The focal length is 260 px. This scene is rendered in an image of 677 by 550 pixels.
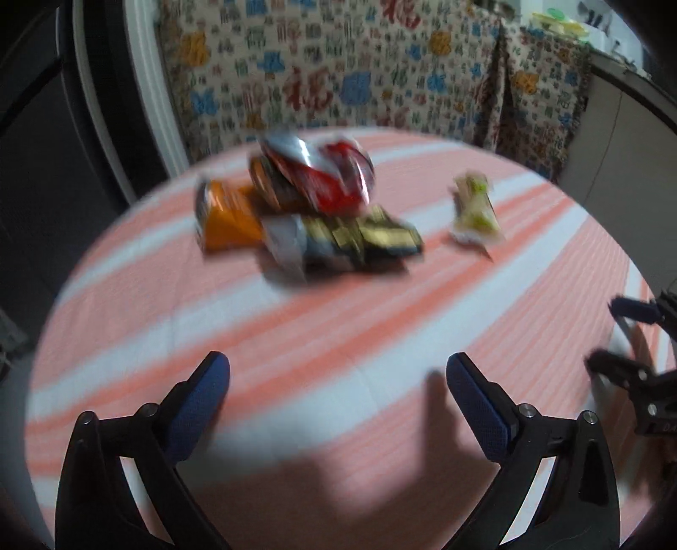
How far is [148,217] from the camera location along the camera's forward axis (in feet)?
0.745

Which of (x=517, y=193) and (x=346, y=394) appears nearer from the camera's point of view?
(x=346, y=394)

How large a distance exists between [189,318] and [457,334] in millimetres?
170

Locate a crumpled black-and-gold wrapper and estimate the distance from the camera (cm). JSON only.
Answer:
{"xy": [359, 241], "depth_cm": 15.1}

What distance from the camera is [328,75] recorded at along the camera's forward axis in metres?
0.486

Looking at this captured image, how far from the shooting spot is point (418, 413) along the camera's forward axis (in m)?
0.114

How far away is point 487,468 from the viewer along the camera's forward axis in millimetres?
90

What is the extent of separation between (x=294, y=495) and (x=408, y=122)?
33.32 inches

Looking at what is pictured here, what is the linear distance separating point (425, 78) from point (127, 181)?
2.748 ft

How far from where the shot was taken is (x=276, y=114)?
529 mm

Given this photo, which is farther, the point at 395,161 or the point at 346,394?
the point at 395,161

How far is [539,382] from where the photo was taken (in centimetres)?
11.7

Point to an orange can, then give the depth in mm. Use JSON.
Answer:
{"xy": [224, 216], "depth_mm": 164}

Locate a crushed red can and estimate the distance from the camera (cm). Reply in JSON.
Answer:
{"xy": [321, 174], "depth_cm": 14.4}

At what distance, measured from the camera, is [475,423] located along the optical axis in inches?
3.01

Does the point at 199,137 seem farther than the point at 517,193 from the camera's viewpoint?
Yes

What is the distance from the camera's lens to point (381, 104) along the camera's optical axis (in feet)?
1.947

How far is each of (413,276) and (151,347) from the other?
18.4cm

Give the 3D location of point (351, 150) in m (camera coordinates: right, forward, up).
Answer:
(0.010, 0.179, 0.097)

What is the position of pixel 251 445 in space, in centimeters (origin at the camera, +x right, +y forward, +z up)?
(-4.2, 10.4, -8.1)

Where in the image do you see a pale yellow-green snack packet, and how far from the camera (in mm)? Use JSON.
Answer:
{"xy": [474, 210], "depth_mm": 168}
